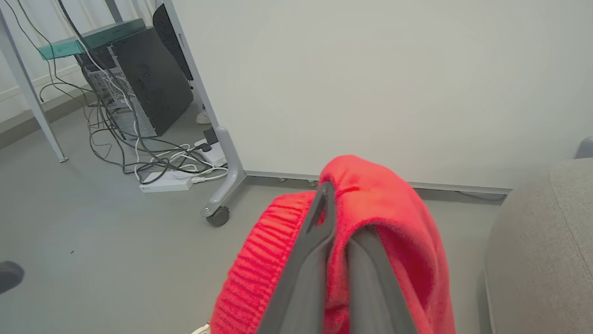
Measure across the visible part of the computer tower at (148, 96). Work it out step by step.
Real size ≈ 47.0 cm
Edges: (112, 41), (168, 127)
Size in pixels = √((168 - 112)² + (127 - 41)²) = 103 px
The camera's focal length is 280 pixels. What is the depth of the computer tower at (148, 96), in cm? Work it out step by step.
Depth = focal length × real size / size in pixels = 280 × 47.0 / 103 = 127.8 cm
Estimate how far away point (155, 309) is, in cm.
65.3
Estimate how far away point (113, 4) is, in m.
1.449
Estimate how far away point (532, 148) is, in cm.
65.3
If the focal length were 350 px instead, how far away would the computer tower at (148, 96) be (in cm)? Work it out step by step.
Depth = focal length × real size / size in pixels = 350 × 47.0 / 103 = 159.7 cm
